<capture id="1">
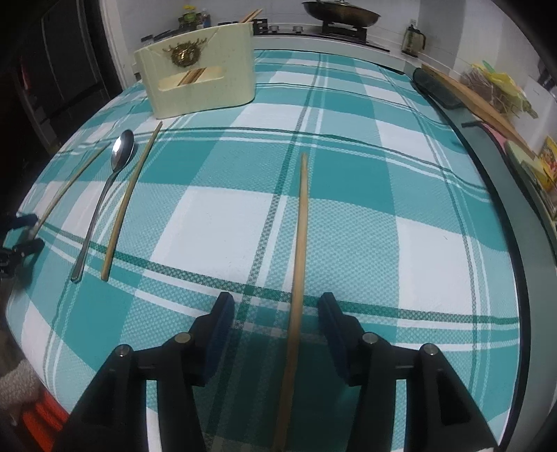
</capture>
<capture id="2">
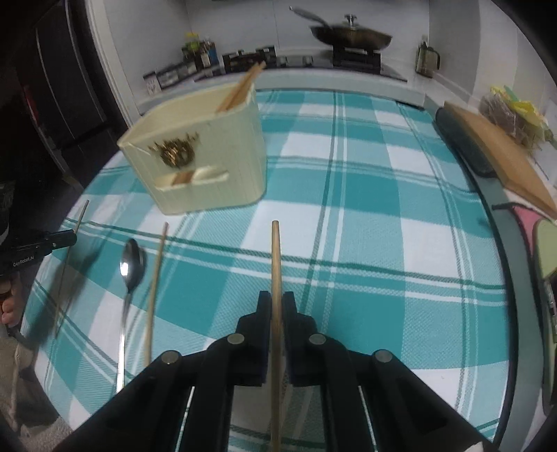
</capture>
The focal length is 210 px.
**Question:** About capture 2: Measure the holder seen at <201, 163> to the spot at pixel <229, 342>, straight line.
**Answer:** 18.9 cm.

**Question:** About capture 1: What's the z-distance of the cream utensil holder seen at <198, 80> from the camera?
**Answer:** 20.8 cm.

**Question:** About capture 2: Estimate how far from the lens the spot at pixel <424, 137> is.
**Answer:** 33.1 cm.

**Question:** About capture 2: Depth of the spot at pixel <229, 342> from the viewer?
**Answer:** 7.2 cm.

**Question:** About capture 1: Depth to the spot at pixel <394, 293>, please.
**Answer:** 12.2 cm.

